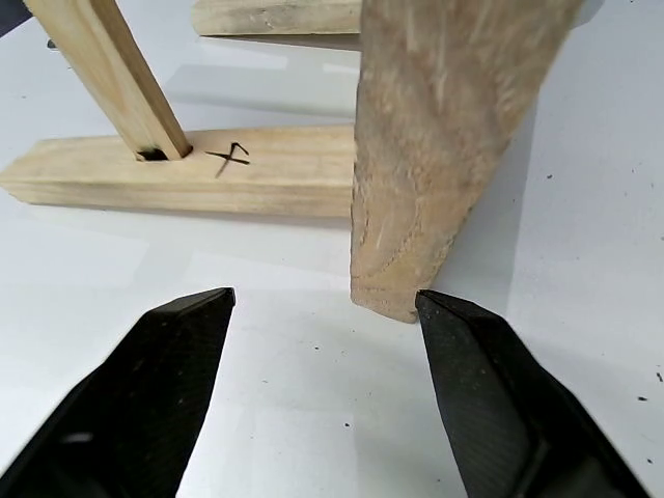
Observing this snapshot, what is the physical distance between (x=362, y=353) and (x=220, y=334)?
0.062 m

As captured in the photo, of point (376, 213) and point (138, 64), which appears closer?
point (376, 213)

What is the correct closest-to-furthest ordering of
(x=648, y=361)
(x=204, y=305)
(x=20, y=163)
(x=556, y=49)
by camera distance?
(x=556, y=49) < (x=204, y=305) < (x=648, y=361) < (x=20, y=163)

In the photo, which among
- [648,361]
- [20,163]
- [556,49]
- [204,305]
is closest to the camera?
[556,49]

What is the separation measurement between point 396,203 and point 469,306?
0.107ft

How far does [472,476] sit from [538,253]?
0.115 metres

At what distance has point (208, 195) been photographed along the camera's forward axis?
147mm

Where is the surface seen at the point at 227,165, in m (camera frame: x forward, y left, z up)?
(0.144, 0.048, 0.049)

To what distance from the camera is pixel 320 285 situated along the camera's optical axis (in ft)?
0.483

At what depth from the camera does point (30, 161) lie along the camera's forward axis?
0.182m

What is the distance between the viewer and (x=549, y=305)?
0.436ft

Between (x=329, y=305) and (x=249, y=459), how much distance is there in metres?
0.066

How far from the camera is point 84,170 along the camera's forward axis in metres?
0.166

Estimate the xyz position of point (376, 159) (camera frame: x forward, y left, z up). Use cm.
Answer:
(7.9, -1.1, 2.8)

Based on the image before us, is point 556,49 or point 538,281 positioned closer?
point 556,49

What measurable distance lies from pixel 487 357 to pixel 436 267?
0.141 ft

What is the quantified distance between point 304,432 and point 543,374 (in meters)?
0.088

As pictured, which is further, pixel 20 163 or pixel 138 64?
pixel 20 163

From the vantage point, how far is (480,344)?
0.064 m

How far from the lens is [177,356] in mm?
66

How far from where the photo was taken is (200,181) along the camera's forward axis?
143 millimetres

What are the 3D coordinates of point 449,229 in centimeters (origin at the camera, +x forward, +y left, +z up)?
(8.6, -3.2, 1.1)

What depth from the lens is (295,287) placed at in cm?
14.8
